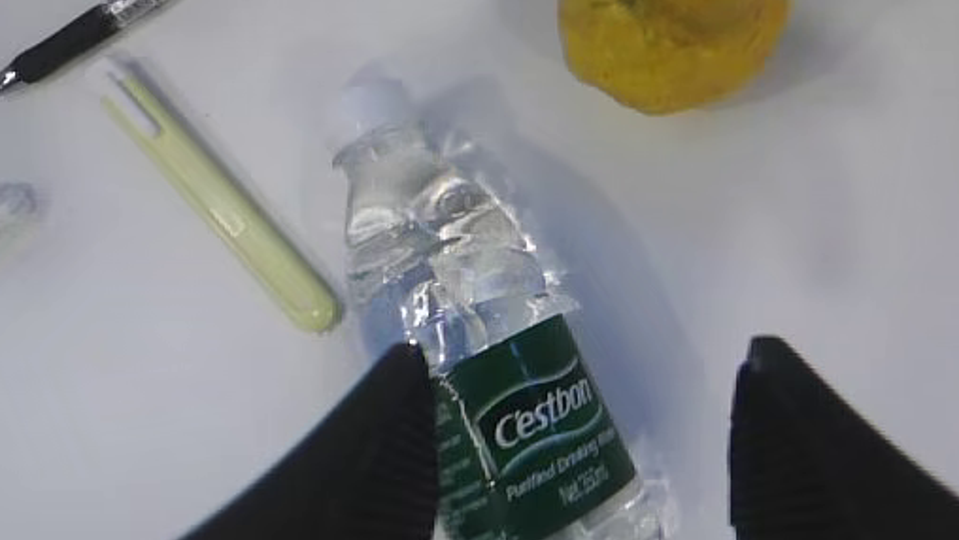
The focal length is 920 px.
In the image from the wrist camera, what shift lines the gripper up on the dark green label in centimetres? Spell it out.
Left by one centimetre, down by eleven centimetres.

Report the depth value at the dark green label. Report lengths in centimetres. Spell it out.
Twenty-six centimetres.

